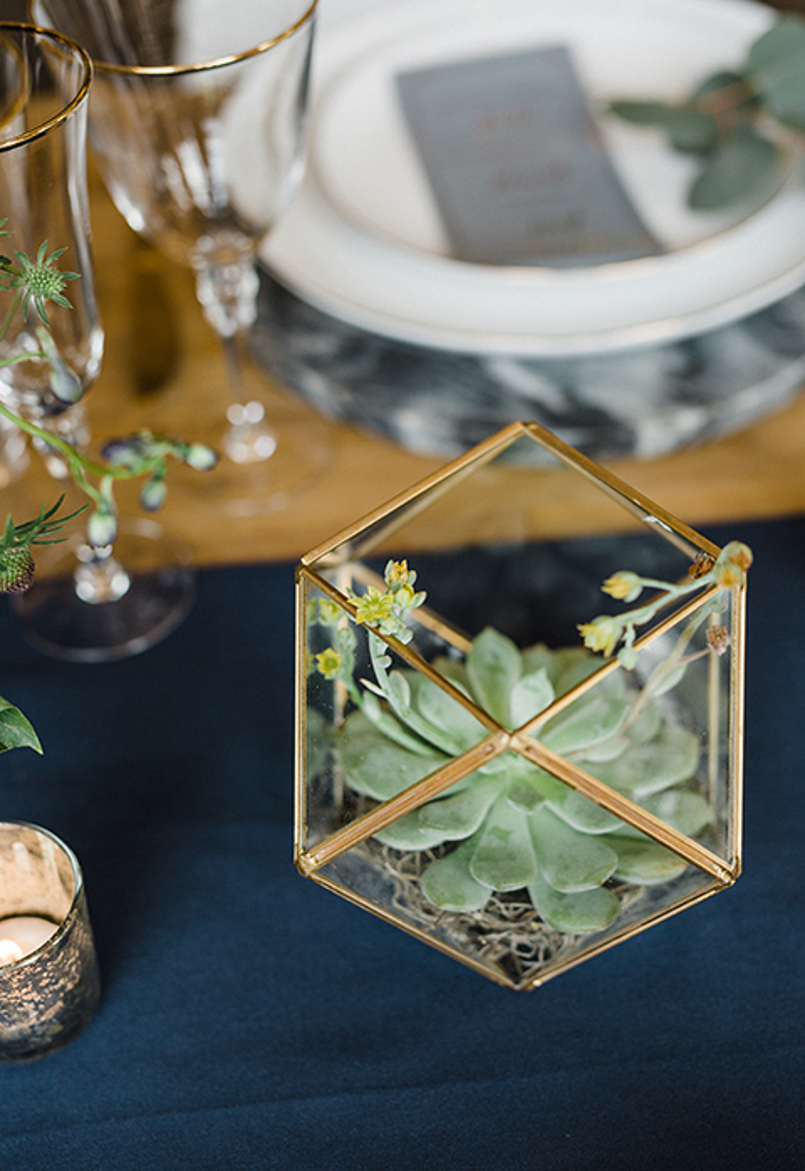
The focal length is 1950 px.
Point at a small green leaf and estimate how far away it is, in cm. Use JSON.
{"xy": [673, 123], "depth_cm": 87.2}
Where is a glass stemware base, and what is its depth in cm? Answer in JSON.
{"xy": [108, 596], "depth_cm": 77.5}
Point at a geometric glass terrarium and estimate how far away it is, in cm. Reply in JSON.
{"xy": [522, 710], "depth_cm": 62.4}
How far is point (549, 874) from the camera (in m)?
0.604
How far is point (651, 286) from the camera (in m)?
0.802
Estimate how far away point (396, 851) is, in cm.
62.3
